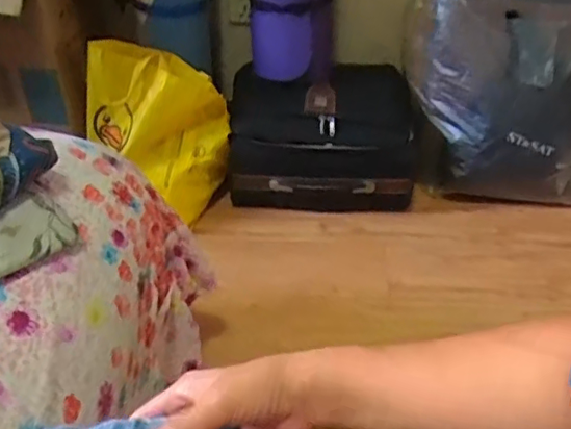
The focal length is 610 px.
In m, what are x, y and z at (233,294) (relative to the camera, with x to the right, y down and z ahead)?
(-0.103, 0.158, 1.216)

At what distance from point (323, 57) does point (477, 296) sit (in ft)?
2.041

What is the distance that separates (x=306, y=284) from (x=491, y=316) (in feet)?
1.243

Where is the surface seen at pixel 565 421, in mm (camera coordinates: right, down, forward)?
(187, 138, 396)

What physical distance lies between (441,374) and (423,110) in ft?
3.890

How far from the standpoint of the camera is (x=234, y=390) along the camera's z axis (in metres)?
0.400

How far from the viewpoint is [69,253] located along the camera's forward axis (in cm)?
65.8

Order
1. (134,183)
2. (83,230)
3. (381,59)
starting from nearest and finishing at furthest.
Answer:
(83,230) → (134,183) → (381,59)

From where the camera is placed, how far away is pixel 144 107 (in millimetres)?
1313

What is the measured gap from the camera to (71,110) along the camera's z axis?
1.391m

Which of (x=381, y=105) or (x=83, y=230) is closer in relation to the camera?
(x=83, y=230)

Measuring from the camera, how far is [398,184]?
1.408m

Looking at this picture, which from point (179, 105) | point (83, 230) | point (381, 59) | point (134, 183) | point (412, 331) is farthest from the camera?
point (381, 59)

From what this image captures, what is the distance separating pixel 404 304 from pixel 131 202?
0.650 metres

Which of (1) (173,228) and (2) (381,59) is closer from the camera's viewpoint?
(1) (173,228)

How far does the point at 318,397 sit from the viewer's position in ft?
1.357

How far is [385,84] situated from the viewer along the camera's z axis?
1419mm

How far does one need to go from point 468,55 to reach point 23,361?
1163mm

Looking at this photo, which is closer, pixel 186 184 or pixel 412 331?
pixel 412 331

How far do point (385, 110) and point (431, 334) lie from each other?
546 millimetres

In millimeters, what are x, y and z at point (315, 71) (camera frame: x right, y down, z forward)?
(68, -320, 1362)

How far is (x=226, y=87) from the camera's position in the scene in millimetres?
1824

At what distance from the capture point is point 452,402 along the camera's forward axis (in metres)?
0.408
